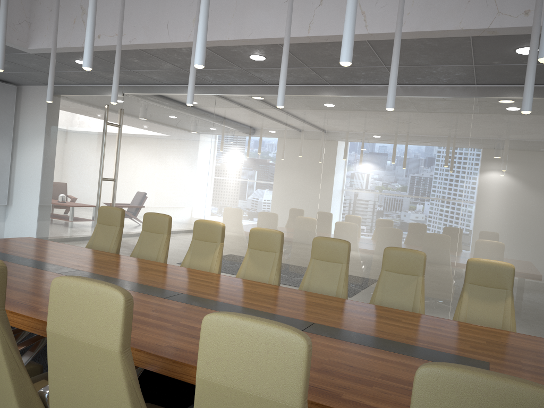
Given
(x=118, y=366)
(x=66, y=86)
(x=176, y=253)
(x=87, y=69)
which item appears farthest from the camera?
(x=66, y=86)

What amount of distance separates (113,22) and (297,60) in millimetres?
2404

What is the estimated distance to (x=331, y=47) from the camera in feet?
17.1

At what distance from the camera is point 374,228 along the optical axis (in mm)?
6748

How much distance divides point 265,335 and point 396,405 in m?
1.03

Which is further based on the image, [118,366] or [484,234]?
[484,234]

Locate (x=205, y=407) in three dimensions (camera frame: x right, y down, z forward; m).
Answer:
(-0.25, 0.78, 1.80)

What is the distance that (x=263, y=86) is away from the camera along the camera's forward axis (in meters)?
7.48

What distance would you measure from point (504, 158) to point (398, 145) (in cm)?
135

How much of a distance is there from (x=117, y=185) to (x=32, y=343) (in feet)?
19.6

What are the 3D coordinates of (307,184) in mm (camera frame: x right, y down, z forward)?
(539, -304, 7184)

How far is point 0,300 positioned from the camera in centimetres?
231

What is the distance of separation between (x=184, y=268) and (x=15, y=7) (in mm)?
4388

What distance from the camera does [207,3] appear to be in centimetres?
308

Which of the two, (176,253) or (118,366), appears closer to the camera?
(118,366)

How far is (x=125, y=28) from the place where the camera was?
592cm

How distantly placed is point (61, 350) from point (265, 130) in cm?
575

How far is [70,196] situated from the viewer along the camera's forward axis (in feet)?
30.4

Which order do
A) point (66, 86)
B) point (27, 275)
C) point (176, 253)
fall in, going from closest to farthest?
1. point (27, 275)
2. point (176, 253)
3. point (66, 86)

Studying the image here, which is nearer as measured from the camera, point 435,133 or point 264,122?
point 435,133

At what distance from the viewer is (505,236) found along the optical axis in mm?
6044

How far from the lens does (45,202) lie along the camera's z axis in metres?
9.54

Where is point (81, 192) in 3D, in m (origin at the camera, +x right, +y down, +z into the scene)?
(-3.69, -0.22, 9.13)
